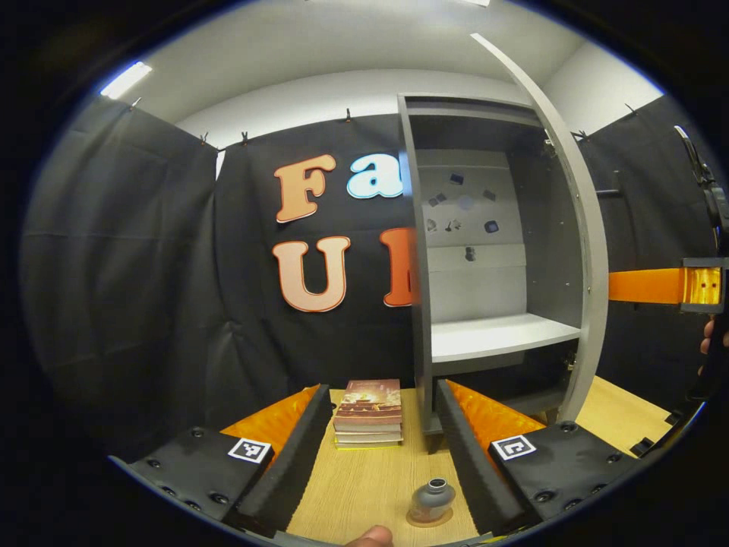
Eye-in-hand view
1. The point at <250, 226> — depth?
about 96.1 centimetres
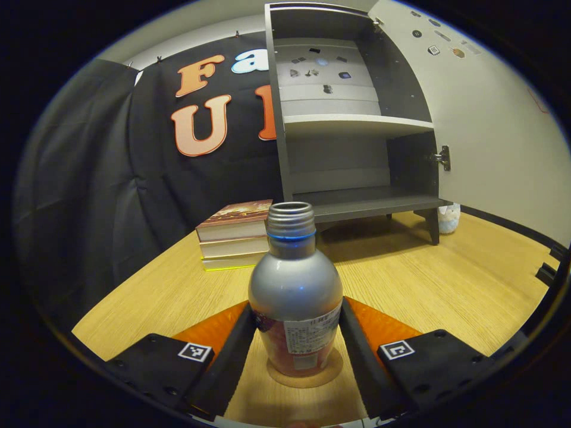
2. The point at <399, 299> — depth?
about 24.6 centimetres
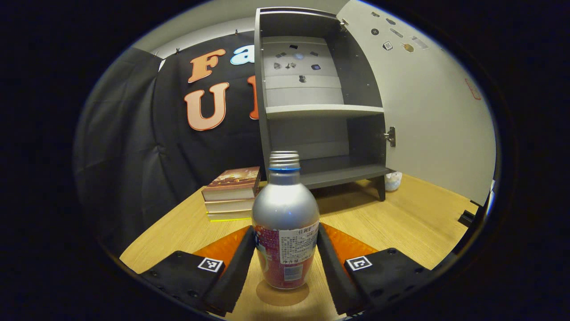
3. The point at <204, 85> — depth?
about 68.4 centimetres
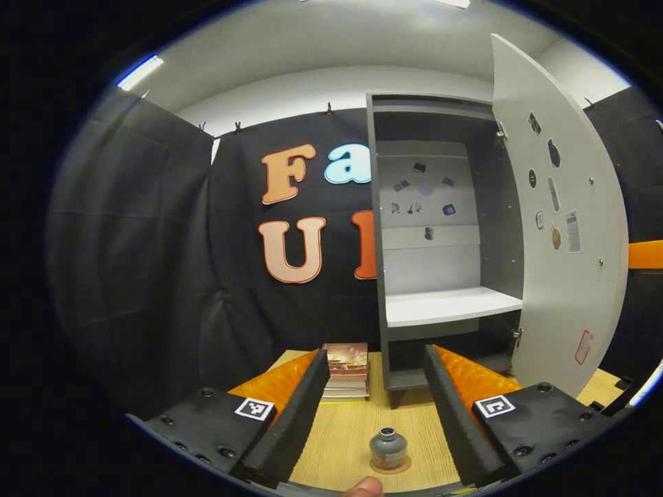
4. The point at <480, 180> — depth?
about 60.1 centimetres
